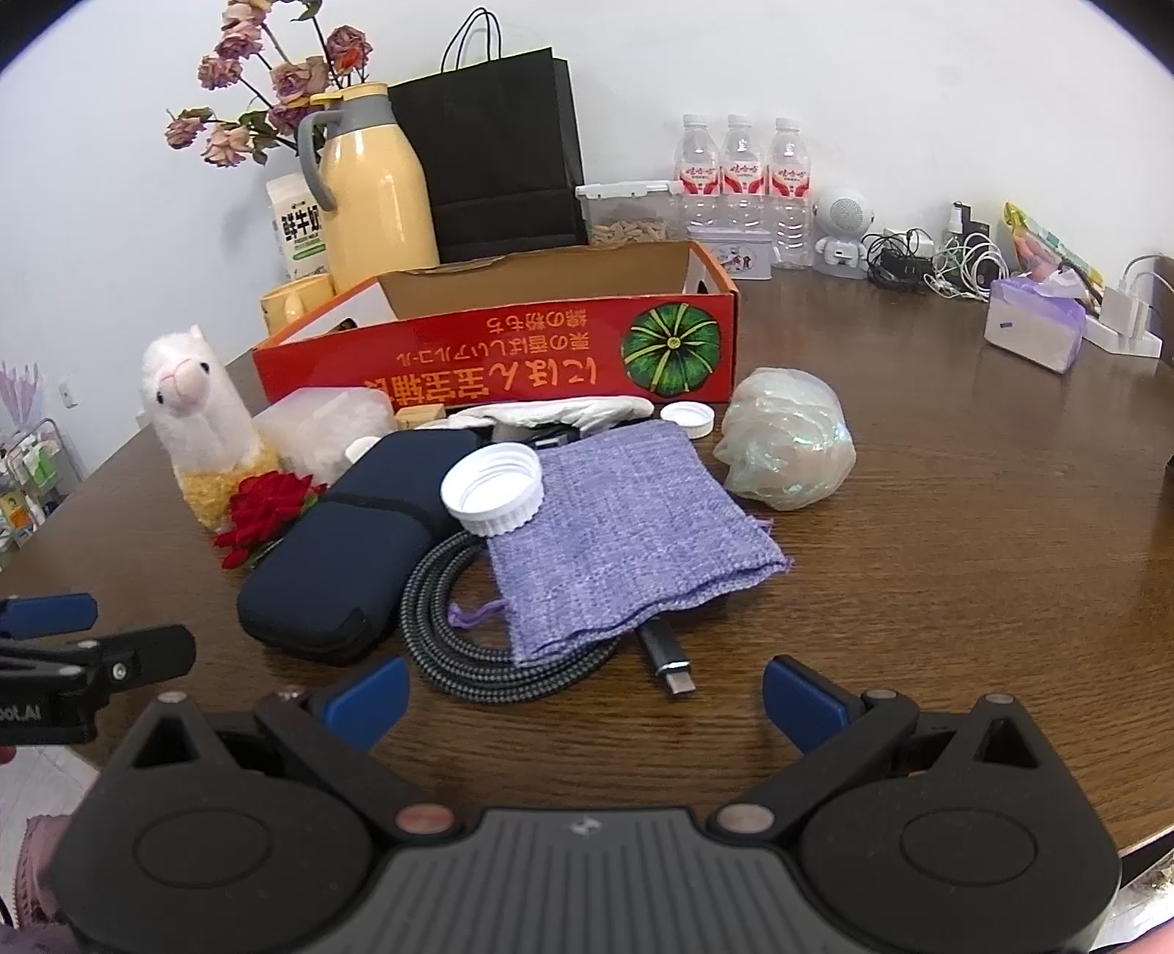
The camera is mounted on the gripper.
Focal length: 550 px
To bring the yellow mug seen at (299, 296) to the middle of the view, should the image content be dragged right or left?
A) right
B) left
-> A) right
If you tore the picture into two strips with a vertical tear separating the yellow mug seen at (299, 296) from the white bottle cap seen at (491, 488), which strip would the white bottle cap seen at (491, 488) be on, the left or right strip?
A) left
B) right
-> B) right
If only the left half of the picture were kept, would the dark pouch seen at (323, 597) be cropped out?
A) no
B) yes
-> A) no
Suppose a cable pulls the white bottle cap seen at (491, 488) and the yellow mug seen at (299, 296) toward the lens at the same speed. Does the white bottle cap seen at (491, 488) arrive first?
A) yes
B) no
-> A) yes
With +z pointing forward from the camera, does the white bottle cap seen at (491, 488) have the greater z coordinate compared with the yellow mug seen at (299, 296)?
A) yes
B) no
-> B) no
Which of the yellow mug seen at (299, 296) or the dark pouch seen at (323, 597) survives longer if the picture is cropped upward from its bottom?
A) the yellow mug
B) the dark pouch
-> A) the yellow mug
